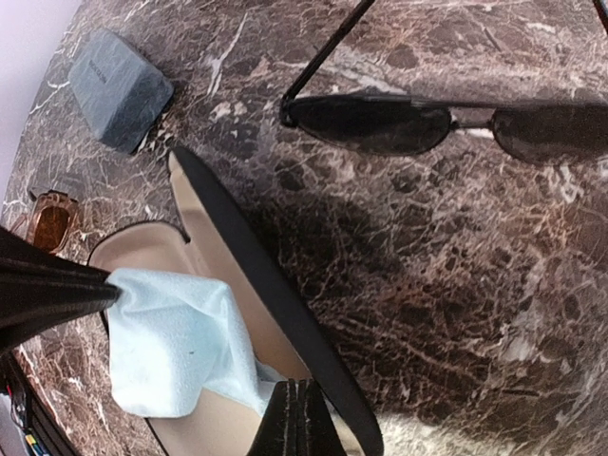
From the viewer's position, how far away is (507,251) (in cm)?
11.3

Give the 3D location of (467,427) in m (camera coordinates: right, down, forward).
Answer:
(0.073, 0.084, 0.107)

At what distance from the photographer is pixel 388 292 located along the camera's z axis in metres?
0.133

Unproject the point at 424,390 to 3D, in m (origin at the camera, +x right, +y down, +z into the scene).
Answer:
(0.054, 0.068, 0.118)

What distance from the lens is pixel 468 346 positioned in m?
0.114

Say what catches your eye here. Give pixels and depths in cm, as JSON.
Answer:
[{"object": "brownish sunglasses", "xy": [47, 223], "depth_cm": 23.4}, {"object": "grey-blue rectangular case", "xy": [119, 85], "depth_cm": 19.5}, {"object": "black thin-framed sunglasses", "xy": [446, 126], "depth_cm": 13.0}]

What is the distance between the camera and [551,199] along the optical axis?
4.19 inches

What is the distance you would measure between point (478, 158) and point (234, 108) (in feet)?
0.453

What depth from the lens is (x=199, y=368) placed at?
11.7 centimetres

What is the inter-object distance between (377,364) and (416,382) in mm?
19

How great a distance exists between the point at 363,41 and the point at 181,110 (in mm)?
129

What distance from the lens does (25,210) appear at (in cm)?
33.9

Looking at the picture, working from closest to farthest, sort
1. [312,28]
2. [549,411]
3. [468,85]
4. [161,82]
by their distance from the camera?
[549,411], [468,85], [312,28], [161,82]

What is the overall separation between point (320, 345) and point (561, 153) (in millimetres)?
128

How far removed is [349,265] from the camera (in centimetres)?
14.2

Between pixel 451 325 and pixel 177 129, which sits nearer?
pixel 451 325

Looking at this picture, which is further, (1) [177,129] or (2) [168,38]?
(2) [168,38]

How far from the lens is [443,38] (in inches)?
5.33
